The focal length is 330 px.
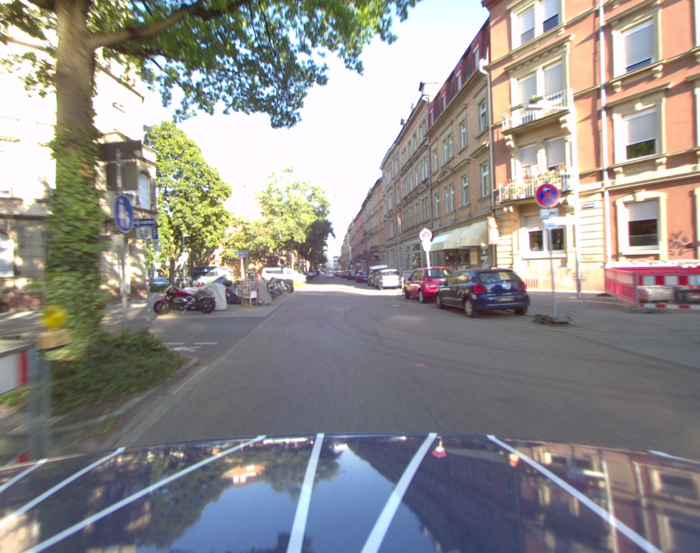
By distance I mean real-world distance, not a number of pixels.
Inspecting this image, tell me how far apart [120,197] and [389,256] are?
141ft

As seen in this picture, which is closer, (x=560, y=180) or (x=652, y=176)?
(x=652, y=176)

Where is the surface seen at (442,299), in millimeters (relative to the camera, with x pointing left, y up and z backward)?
(-3182, -803, -12115)

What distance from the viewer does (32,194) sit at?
14.2m

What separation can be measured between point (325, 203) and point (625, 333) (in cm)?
3783

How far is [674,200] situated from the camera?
13.3 meters

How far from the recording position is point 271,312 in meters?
13.8

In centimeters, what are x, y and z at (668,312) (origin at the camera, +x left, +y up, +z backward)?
(-808, -91, -936)

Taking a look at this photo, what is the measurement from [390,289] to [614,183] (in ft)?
49.2

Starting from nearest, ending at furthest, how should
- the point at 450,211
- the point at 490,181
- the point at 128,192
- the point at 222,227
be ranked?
the point at 128,192 → the point at 490,181 → the point at 450,211 → the point at 222,227

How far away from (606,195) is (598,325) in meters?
8.47

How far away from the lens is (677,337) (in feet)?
24.6

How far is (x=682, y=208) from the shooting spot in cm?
1321

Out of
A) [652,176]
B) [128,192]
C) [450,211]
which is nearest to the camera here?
[128,192]

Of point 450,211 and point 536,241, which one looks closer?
point 536,241

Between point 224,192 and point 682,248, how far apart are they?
29.8 m

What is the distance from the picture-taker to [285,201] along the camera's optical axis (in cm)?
4091

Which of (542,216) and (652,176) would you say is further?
(652,176)

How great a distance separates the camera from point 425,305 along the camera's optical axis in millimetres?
14484

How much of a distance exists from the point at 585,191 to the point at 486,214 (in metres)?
4.64

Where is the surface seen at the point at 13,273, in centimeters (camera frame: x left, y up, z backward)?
(1544, 13, -1381)

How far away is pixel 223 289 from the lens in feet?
45.1

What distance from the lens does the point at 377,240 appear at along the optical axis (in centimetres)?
5715
